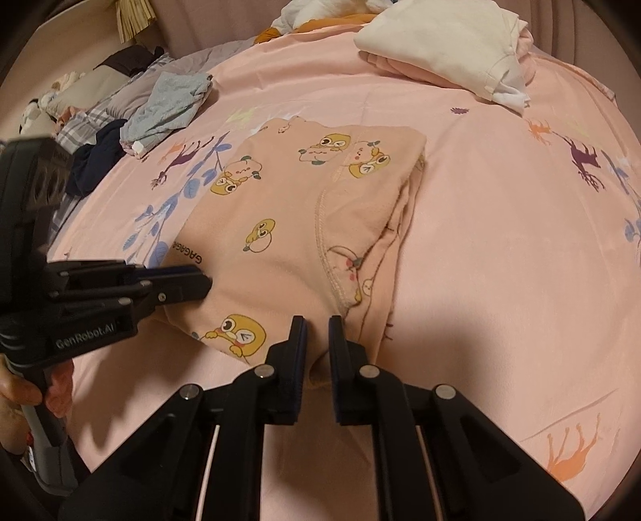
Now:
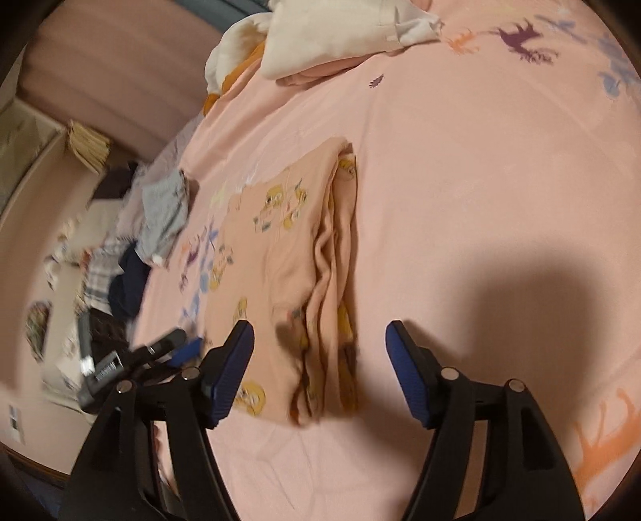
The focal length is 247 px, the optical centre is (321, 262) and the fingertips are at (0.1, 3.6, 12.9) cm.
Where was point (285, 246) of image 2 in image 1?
[352, 189]
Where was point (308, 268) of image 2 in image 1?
[380, 221]
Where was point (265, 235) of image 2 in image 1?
[316, 169]
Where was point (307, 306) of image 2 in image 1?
[366, 259]
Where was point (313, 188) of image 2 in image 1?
[403, 155]
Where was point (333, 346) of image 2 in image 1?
[384, 310]
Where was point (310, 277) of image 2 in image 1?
[376, 232]
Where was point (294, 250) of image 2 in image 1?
[370, 199]
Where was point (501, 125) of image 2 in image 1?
[550, 210]
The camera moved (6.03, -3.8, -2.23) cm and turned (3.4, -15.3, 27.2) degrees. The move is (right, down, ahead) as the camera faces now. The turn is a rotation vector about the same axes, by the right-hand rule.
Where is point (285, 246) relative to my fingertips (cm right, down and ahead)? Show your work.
In image 1: (352, 189)
Lens distortion: small
Without the rotation = (352, 189) rotated by (-3.4, 15.3, -27.2) degrees = (383, 179)
Parallax in x = 383 − 285 = 98 px
Pixels from centre = 383 − 321 = 62 px
Depth = (focal length × move right − pixels from centre × move ahead) / parallax = (247 × 6.03 − 62 × (-2.23)) / 98 = (1489.41 − (-138.26)) / 98 = 1627.67 / 98 = 16.6 cm
Right of the camera = (x − centre x) × depth / focal length = (285 − 321) × 16.6 / 247 = -2.4 cm
Down from the camera = (y − centre y) × depth / focal length = (246 − 262) × 16.6 / 247 = -1.1 cm
Offset = (right, down, depth) − fingertips = (-2.4, -1.1, 16.6) − (0.1, 3.6, 12.9) = (-2.5, -4.7, 3.7) cm
Is that point where the fingertips would close? no
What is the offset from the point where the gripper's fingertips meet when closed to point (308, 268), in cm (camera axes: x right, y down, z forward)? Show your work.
In image 1: (380, 221)
Lens distortion: small
Without the rotation = (380, 221) rotated by (-3.4, 15.3, -27.2) degrees = (427, 192)
Parallax in x = 427 − 308 = 119 px
Pixels from centre = 427 − 321 = 106 px
Depth = (focal length × move right − pixels from centre × move ahead) / parallax = (247 × 6.03 − 106 × (-2.23)) / 119 = (1489.41 − (-236.38)) / 119 = 1725.79 / 119 = 14.5 cm
Right of the camera = (x − centre x) × depth / focal length = (308 − 321) × 14.5 / 247 = -0.8 cm
Down from the camera = (y − centre y) × depth / focal length = (268 − 262) × 14.5 / 247 = 0.4 cm
Offset = (right, down, depth) − fingertips = (-0.8, 0.4, 14.5) − (0.1, 3.6, 12.9) = (-0.9, -3.2, 1.6) cm
Is that point where the fingertips would close? no
